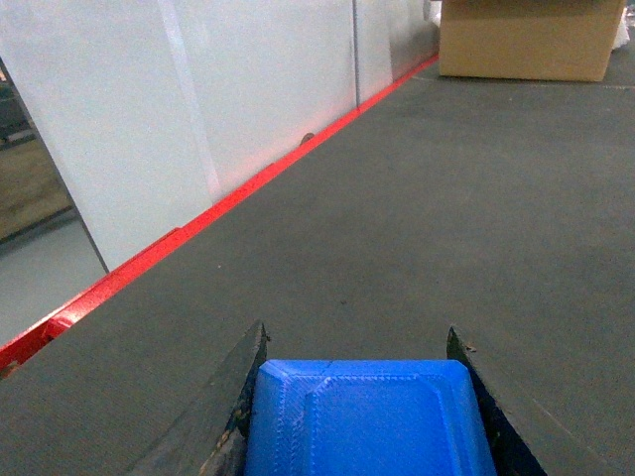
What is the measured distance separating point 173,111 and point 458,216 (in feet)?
1.584

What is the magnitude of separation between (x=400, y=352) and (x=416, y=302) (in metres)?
0.074

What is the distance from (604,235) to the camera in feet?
1.695

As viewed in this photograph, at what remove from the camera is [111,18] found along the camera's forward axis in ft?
1.959

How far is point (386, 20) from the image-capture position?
1.169 m

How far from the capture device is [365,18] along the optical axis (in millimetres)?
1058

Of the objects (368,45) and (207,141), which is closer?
(207,141)

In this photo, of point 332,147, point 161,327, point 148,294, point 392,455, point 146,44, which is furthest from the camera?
point 332,147

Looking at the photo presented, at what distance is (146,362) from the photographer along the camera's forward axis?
15.84 inches

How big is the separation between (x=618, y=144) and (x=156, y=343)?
0.862m

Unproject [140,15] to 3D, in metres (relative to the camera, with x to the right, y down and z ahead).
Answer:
(-0.274, -0.335, 0.573)

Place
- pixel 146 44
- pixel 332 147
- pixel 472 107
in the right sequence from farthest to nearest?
1. pixel 472 107
2. pixel 332 147
3. pixel 146 44

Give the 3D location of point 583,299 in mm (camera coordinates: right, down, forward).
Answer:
(276, 60, 424)

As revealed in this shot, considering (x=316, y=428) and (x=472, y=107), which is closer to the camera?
(x=316, y=428)

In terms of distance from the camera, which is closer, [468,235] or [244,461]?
[244,461]

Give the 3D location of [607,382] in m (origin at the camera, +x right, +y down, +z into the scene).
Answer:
(0.242, 0.120, 0.340)

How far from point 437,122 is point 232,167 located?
0.501 m

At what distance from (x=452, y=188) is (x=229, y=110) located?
1.348 ft

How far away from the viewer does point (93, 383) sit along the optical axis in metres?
0.386

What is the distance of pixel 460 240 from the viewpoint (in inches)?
21.06

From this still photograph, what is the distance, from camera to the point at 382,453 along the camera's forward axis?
0.063 meters

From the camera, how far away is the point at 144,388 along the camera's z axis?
0.377 metres

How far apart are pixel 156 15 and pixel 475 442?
0.673 metres
